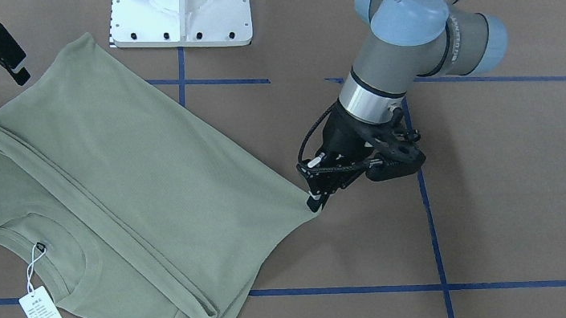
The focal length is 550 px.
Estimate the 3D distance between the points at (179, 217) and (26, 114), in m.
0.32
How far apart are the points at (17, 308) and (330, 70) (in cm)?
67.9
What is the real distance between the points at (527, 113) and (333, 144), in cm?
49.9
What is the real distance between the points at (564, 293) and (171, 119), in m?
0.69
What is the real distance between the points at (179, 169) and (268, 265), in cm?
21.4
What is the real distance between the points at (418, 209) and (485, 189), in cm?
12.4
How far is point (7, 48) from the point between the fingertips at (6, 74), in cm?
10.7
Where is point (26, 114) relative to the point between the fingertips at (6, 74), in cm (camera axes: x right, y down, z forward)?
-0.7, 3.9, 10.9
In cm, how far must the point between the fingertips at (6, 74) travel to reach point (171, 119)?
26.9
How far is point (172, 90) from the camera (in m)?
0.99
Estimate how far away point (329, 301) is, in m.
0.84
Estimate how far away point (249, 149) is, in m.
0.93
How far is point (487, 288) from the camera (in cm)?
85.8
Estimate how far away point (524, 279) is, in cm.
87.2
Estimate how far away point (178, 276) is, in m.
0.83
